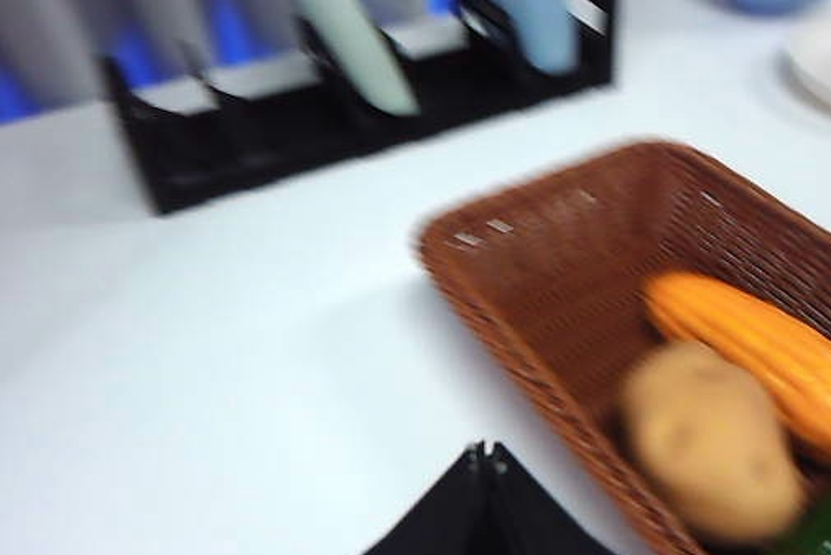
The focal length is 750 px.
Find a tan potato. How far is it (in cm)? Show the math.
Location: (710, 447)
Opposite edges: (652, 353), (773, 535)
Size in pixels = √((773 - 652)² + (535 - 353)²) = 219 px
Actual size ≈ 9.1 cm
Depth = focal length × actual size / size in pixels = 750 × 9.1 / 219 = 31.2 cm
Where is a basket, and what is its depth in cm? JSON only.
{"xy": [542, 262], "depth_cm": 46.8}
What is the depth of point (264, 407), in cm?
41.5
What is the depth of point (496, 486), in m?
0.11
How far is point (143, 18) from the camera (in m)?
0.69
